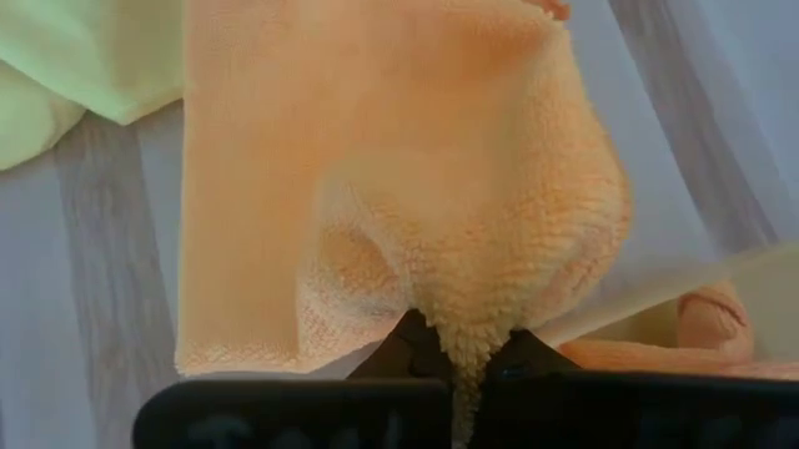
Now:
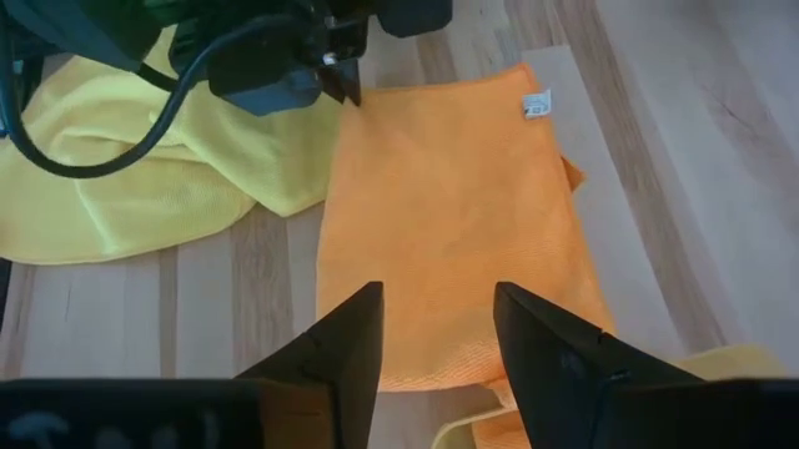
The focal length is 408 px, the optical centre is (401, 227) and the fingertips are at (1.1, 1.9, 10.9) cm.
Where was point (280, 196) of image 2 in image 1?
[110, 90]
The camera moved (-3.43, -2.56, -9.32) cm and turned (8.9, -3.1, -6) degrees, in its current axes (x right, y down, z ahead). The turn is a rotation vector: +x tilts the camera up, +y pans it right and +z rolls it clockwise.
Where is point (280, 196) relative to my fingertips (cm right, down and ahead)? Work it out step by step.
Match in image 1: (110, 90)
Lens distortion: small
With the camera's turn undone = (110, 90) rotated by (-8.9, 3.1, 6) degrees = (165, 135)
Disparity in x = 165 − 280 = -115 px
Pixels from centre = 165 − 401 = -236 px
Depth = (focal length × move right − pixels from centre × move ahead) / disparity = (408 × (-3.43) − (-236) × (-9.32)) / (-115) = (-1399.44 − 2199.52) / (-115) = -3598.96 / (-115) = 31.3 cm
Right of the camera = (x − centre x) × depth / focal length = (280 − 401) × 31.3 / 408 = -9.3 cm
Down from the camera = (y − centre y) × depth / focal length = (196 − 227) × 31.3 / 408 = -2.4 cm
Offset = (right, down, depth) − fingertips = (-9.3, -2.4, 31.3) − (1.1, 1.9, 10.9) = (-10.4, -4.3, 20.4) cm
Between the fingers? no
